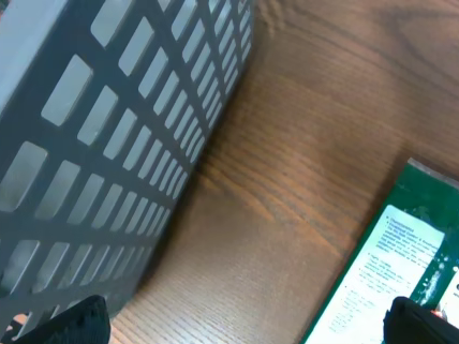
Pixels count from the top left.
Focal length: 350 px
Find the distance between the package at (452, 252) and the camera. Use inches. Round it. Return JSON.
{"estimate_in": 11}
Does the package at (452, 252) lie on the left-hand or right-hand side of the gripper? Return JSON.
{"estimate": "right"}
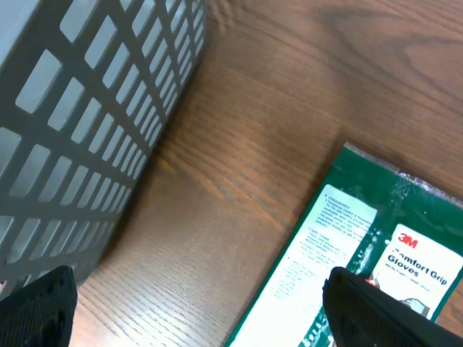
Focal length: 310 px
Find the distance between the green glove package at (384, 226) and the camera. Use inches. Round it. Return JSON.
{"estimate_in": 11}
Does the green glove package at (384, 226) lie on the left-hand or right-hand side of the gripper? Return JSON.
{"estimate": "right"}
